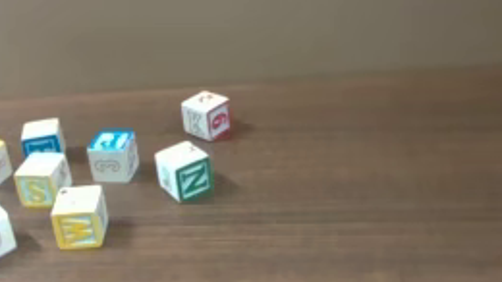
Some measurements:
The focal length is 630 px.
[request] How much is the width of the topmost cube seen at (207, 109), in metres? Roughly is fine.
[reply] My estimate is 0.04 metres.
